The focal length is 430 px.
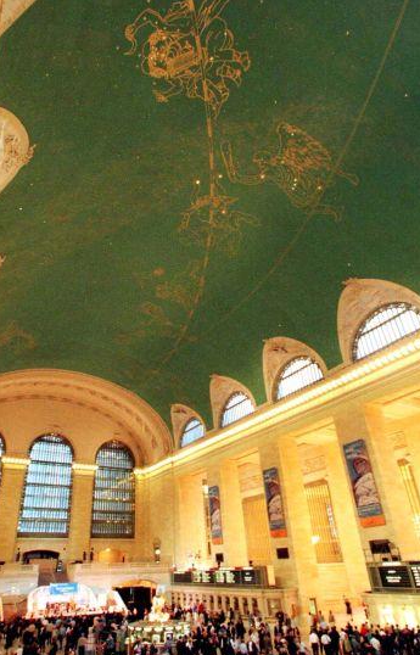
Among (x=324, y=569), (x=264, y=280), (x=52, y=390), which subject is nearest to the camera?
(x=264, y=280)

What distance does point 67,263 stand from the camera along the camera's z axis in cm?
1566

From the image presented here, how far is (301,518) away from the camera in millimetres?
18336

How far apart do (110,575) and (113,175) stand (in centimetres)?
2123

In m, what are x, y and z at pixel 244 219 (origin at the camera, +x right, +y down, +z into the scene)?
(1.13, -3.64, 15.27)

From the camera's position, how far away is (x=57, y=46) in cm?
916

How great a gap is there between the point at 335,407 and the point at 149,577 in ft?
49.8

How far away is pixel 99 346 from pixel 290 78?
15902 millimetres

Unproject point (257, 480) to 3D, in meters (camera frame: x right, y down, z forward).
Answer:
(2.80, 9.21, 25.67)

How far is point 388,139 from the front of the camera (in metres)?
12.2

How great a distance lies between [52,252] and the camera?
1464cm

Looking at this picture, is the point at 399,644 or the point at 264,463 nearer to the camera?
the point at 399,644

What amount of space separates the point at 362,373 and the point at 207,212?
327 inches

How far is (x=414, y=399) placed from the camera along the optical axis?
18.2 meters

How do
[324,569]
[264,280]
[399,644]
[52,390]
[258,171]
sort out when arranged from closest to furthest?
[399,644], [258,171], [264,280], [324,569], [52,390]

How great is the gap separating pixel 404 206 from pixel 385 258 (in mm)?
2052

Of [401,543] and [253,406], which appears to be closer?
[401,543]

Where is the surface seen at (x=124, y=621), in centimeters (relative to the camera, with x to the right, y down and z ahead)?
(-322, 1112, 1549)

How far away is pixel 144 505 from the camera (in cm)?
2953

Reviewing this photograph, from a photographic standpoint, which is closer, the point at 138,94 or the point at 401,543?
the point at 138,94

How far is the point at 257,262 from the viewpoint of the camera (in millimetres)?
16823

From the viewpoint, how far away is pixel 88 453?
1163 inches

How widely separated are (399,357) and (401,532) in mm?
5858
